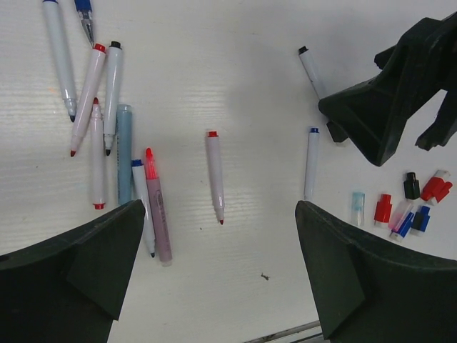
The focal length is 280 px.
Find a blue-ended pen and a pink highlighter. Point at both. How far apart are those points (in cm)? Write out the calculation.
Blue-ended pen: pixel (84, 10), depth ≈ 20.3 cm
Pink highlighter: pixel (153, 181), depth ≈ 23.6 cm
Difference across the image ≈ 13.3 cm
Depth difference = 23.6 − 20.3 = 3.3 cm
Total distance = √(difference across the image² + depth difference²) = √(13.3² + 3.3²) = 13.7 cm
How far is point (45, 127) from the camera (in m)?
0.21
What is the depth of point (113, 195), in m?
0.23
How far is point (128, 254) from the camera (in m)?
0.13
